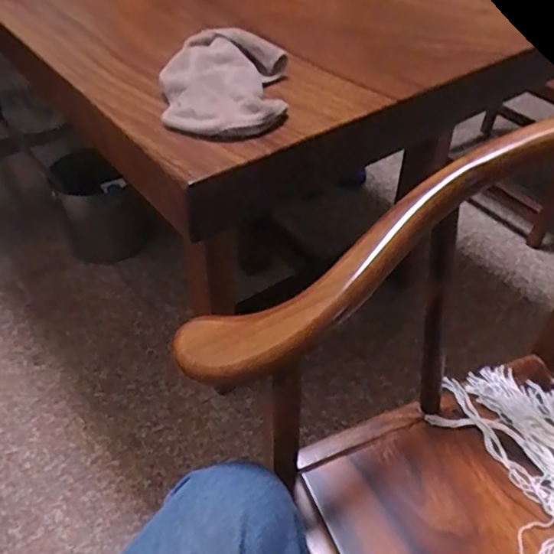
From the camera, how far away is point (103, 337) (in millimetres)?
1480

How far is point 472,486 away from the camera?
0.621 meters

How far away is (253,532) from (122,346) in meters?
1.060

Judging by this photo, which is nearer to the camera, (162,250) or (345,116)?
(345,116)

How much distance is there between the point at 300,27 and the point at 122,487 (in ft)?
3.021

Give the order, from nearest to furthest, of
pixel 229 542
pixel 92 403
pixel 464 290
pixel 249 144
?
pixel 229 542
pixel 249 144
pixel 92 403
pixel 464 290

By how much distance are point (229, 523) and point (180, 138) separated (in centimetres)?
33.8

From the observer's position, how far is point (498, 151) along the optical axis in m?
0.511

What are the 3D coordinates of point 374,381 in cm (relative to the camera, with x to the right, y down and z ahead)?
(22.9, 24.5, 129.5)

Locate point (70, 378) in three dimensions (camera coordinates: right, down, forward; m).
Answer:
(-0.517, 0.253, 1.381)

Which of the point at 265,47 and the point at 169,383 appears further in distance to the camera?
the point at 169,383

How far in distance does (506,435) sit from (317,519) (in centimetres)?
24.7

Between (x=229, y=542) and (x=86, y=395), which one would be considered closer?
(x=229, y=542)

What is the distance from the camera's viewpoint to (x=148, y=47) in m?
0.703

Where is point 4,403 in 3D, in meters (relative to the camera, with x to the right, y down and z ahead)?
(-0.652, 0.304, 1.325)

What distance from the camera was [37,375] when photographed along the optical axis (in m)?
1.400

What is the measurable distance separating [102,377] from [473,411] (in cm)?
96.2

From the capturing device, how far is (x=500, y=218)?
1727 millimetres

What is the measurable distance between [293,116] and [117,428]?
91.9 cm

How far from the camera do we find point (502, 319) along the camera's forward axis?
1.447 m

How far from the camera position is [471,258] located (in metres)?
1.595

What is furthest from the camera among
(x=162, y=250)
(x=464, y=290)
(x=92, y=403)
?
(x=162, y=250)

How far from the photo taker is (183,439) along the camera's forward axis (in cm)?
119.6
